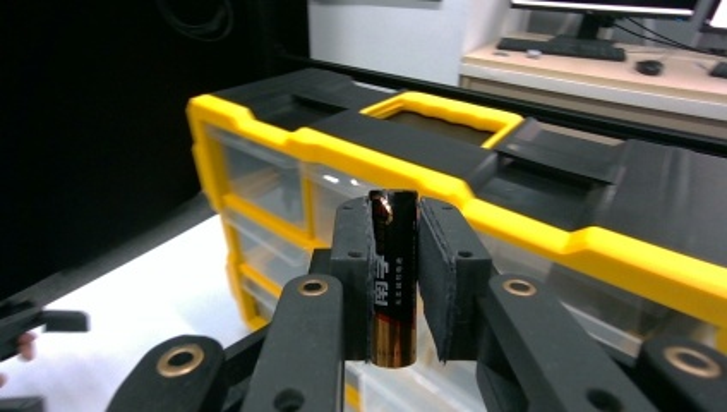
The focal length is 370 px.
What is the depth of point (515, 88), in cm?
128.0
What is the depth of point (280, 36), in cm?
156.1
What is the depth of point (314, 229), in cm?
31.2
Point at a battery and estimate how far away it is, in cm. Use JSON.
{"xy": [395, 203], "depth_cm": 11.0}
